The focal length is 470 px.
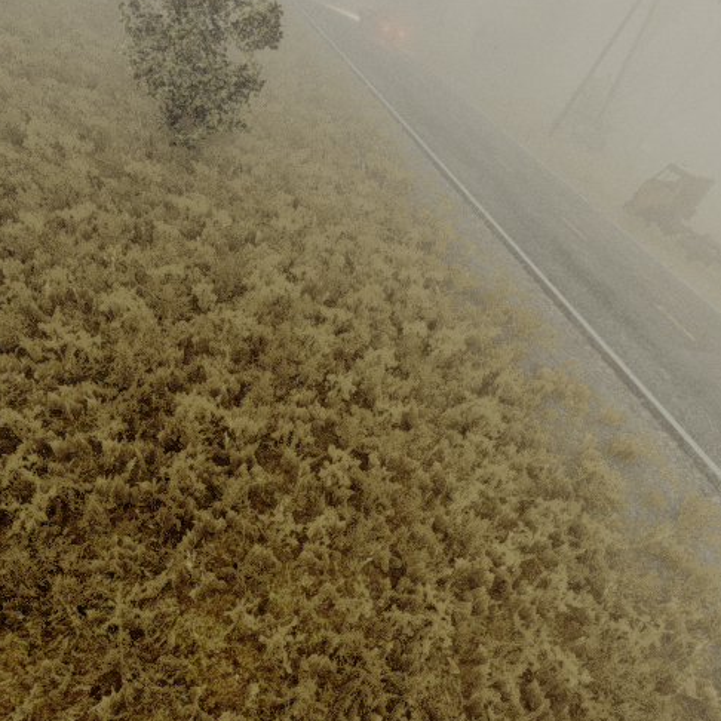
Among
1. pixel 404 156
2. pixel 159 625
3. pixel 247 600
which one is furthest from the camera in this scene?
pixel 404 156

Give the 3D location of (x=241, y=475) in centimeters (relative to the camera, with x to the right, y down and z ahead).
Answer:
(-144, 141, 576)

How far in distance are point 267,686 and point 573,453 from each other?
598 centimetres

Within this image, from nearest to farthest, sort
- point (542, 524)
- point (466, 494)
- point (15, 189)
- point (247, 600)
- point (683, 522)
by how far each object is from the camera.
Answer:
point (247, 600) < point (466, 494) < point (542, 524) < point (683, 522) < point (15, 189)

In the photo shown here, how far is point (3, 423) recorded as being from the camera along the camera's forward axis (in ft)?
16.9

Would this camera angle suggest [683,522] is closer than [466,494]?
No

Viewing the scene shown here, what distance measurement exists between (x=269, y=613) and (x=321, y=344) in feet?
13.0

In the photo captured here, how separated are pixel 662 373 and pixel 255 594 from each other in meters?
10.1

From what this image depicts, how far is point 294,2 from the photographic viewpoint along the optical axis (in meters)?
33.4

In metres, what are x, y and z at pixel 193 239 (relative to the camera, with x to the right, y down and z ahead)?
(-3.24, -2.34, 9.52)

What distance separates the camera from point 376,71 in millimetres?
24920

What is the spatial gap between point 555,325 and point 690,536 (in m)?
5.48

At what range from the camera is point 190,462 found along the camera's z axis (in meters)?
5.35

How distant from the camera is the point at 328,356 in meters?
7.87

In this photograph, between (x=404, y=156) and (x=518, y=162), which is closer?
(x=404, y=156)

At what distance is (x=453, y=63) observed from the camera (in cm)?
3434

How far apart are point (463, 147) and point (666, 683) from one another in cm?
1871

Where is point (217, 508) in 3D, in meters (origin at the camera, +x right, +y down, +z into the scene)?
(-1.60, 1.67, 5.31)

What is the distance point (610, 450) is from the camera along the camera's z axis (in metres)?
8.19

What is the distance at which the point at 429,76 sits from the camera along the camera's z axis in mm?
29123

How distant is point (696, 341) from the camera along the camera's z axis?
12.4m

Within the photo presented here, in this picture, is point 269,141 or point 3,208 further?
point 269,141
